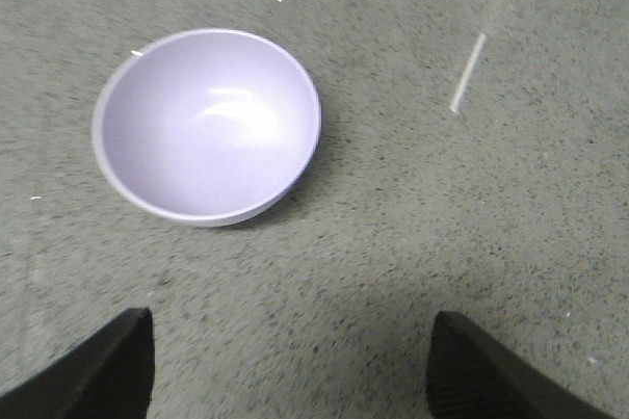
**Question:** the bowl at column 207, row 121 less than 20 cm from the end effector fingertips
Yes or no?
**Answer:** no

